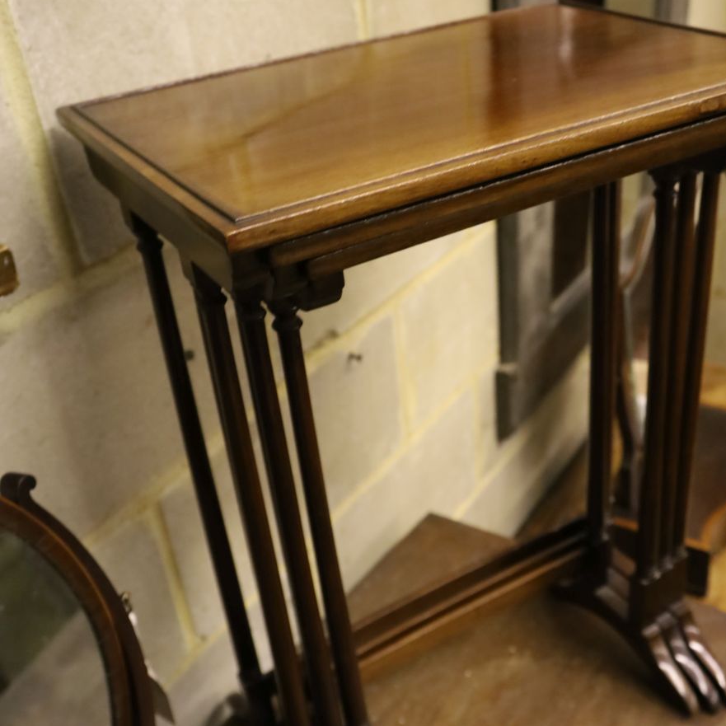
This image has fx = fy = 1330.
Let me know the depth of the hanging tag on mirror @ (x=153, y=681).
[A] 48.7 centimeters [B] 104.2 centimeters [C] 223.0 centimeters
B

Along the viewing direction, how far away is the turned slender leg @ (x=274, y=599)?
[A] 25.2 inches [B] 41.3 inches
B

